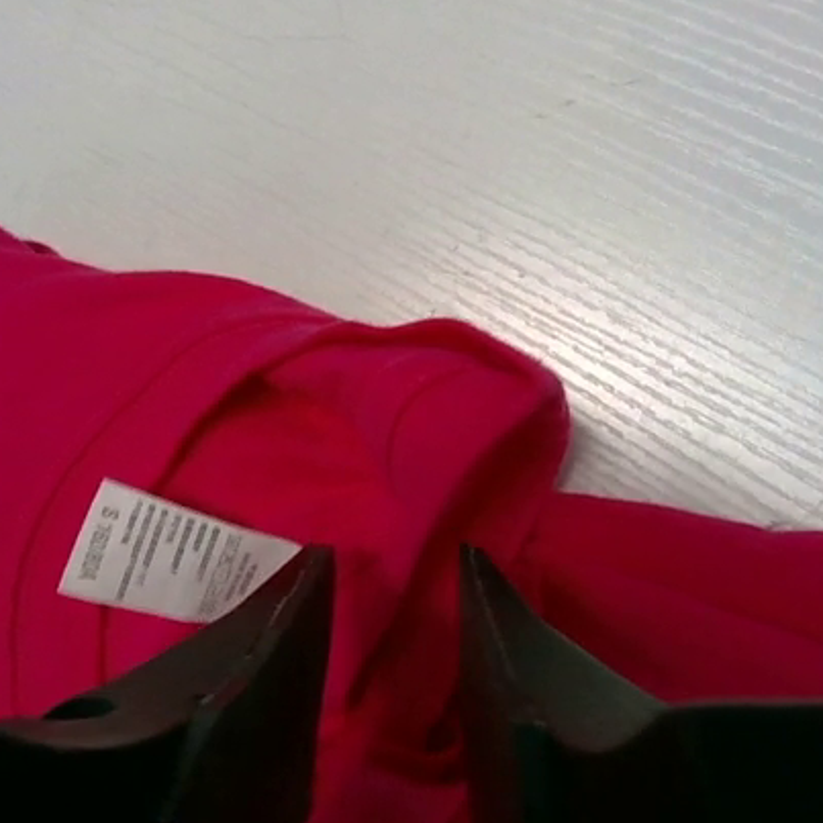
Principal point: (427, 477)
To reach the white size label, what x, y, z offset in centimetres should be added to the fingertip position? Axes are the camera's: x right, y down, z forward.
(-5.1, 0.0, 1.4)
